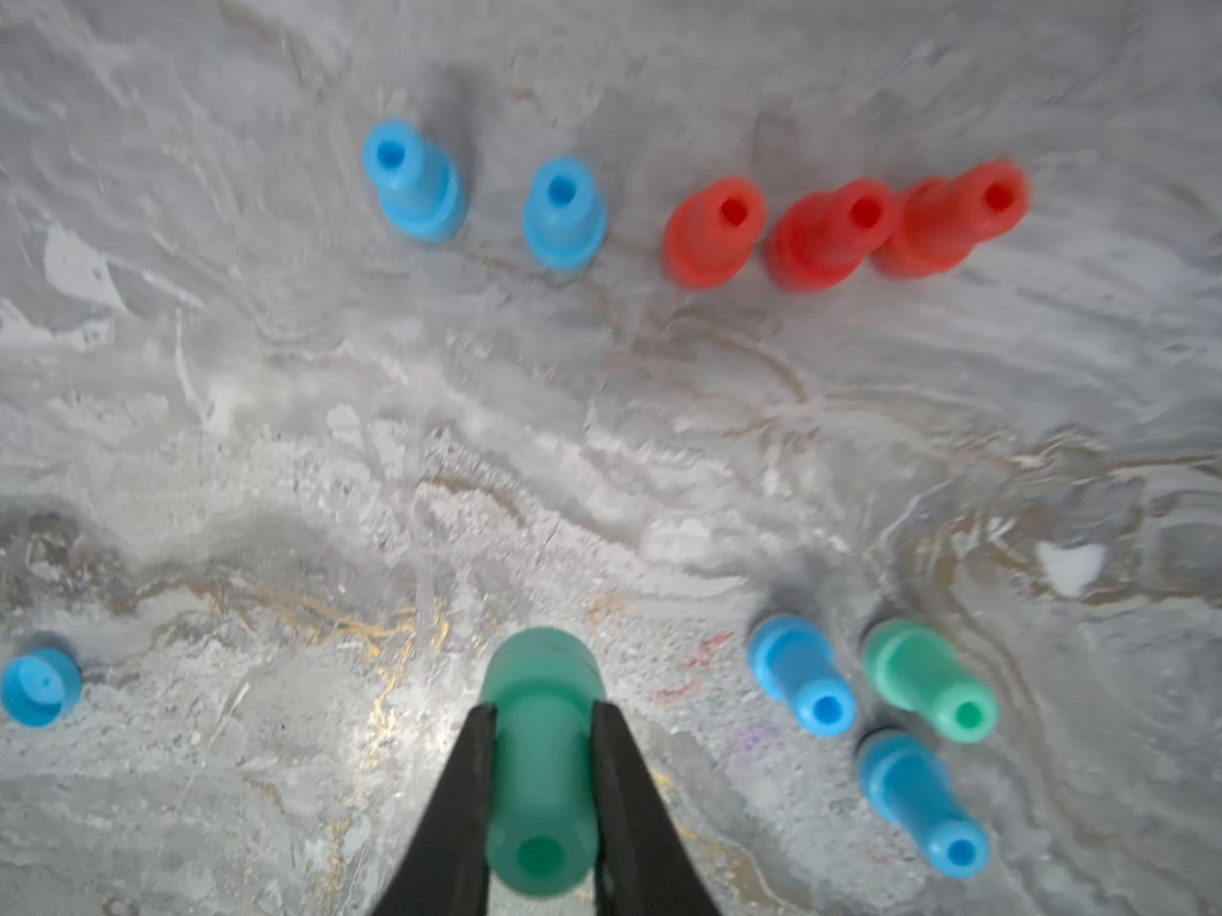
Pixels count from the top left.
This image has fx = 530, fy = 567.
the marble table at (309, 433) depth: 18.8 centimeters
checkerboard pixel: No checkerboard in view
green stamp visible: Yes
